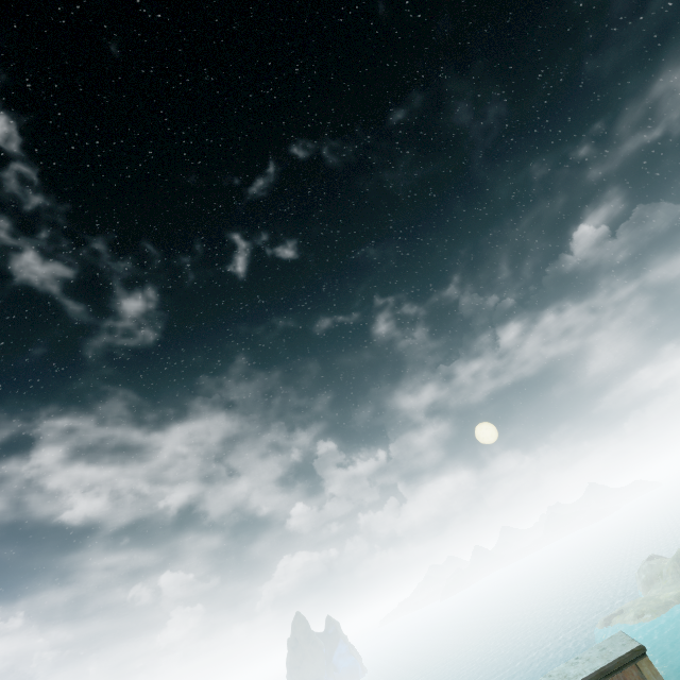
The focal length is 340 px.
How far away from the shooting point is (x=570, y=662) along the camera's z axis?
583 cm

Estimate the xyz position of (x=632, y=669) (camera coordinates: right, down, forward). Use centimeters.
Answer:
(462, 520, 536)

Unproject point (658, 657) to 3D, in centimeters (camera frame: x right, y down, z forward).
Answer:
(5311, 5294, 5675)

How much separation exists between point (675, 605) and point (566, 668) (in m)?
95.7

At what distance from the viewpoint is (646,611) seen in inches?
2618

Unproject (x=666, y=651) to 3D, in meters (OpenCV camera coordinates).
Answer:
(54.41, 51.94, 56.62)

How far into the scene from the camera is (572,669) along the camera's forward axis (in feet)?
18.5

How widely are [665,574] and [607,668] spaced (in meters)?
110

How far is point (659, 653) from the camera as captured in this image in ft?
188

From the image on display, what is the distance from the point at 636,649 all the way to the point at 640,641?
88426mm

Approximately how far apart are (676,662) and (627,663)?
8119 centimetres

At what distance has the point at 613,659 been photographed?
544 cm

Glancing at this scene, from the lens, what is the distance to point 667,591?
7169 cm

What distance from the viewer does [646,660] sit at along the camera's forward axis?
17.7ft

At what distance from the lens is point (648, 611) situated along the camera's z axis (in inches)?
2603

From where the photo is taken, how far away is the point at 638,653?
17.8 feet
